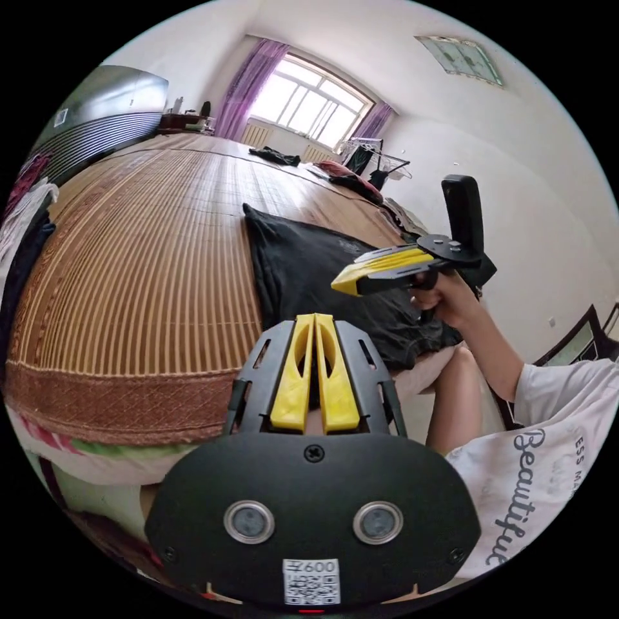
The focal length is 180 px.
how much behind point (182, 403) is point (232, 372)
Answer:
5.8 centimeters
Can you tell me which is farther away, point (164, 408) or point (380, 332)?
Answer:
point (380, 332)
I'm trying to figure out if point (166, 235) or point (382, 169) is closer to the camera. Which?
Answer:
point (166, 235)
Between point (182, 403) and point (382, 169), what's the distance?
Answer:
417.1 centimeters
How far from the camera would you say point (193, 280) is?
Answer:
27.0 centimeters
